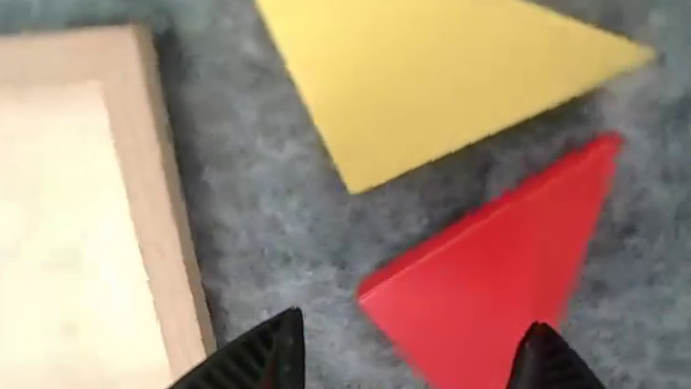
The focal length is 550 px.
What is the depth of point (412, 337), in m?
0.139
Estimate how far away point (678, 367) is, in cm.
14.8
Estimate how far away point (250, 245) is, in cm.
13.9
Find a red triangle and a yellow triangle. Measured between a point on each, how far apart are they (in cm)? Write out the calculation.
Red triangle: at (493, 291), depth ≈ 13.2 cm
Yellow triangle: at (420, 58), depth ≈ 11.6 cm
Offset across the image ≈ 5.4 cm
Depth offset = 13.2 - 11.6 = 1.6 cm
Distance = √(offset across the image² + depth offset²) = √(5.4² + 1.6²) = 5.6 cm
